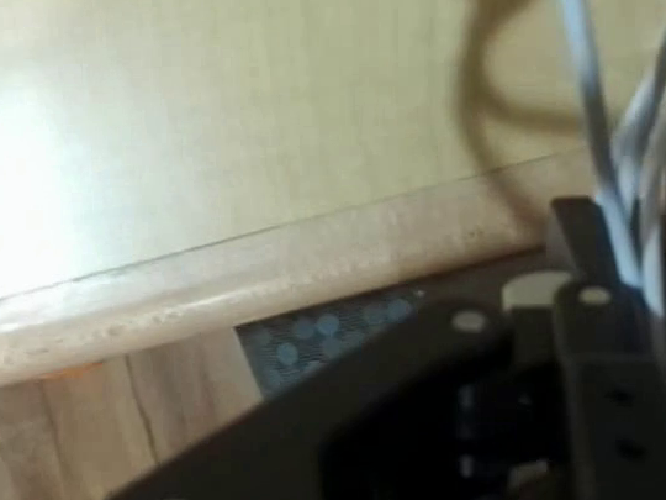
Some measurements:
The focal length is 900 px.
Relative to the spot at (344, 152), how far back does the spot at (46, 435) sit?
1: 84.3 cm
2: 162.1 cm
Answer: 1
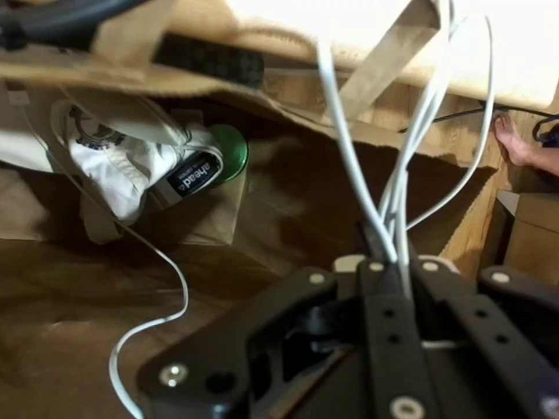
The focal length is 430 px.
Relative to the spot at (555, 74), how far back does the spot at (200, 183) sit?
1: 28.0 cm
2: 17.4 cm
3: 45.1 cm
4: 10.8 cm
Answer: 4
